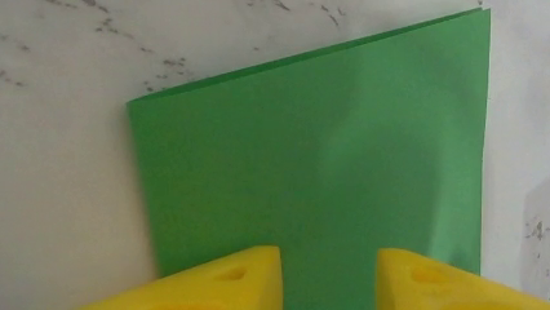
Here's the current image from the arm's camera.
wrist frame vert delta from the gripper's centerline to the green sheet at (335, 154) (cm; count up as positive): 1.6
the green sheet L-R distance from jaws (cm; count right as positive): 0.1
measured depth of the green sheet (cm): 10.2
